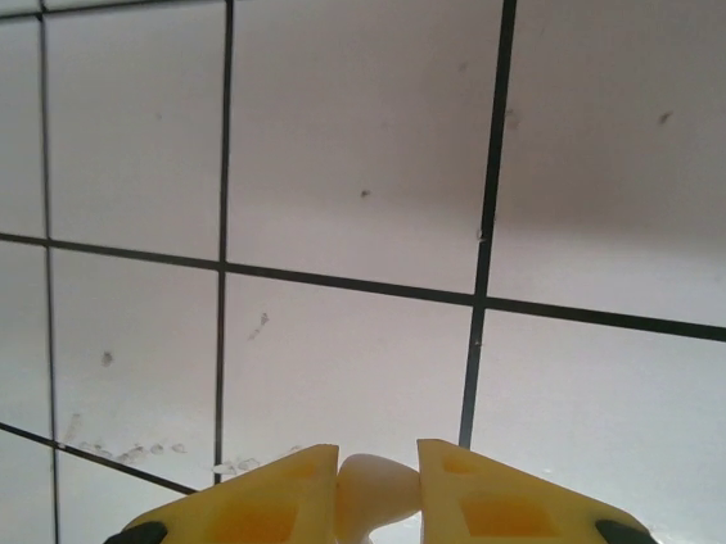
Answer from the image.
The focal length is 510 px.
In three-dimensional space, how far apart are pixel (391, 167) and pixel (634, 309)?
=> Approximately 8.5 cm.
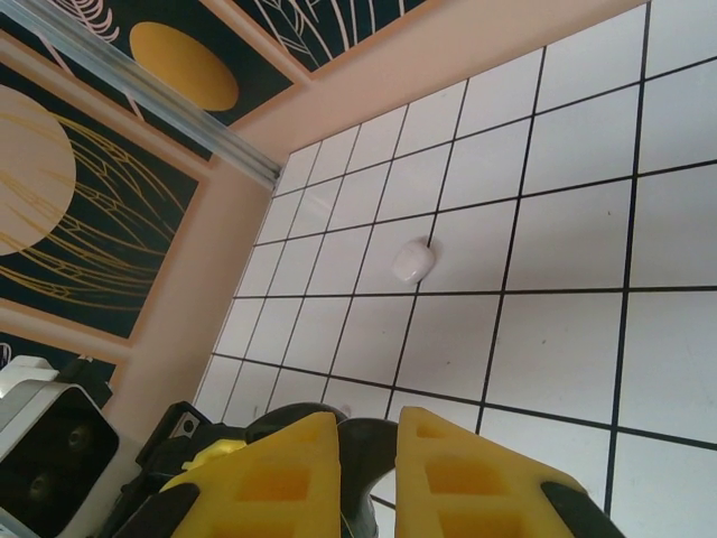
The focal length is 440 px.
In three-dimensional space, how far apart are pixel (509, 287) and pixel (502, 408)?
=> Approximately 10.6 cm.
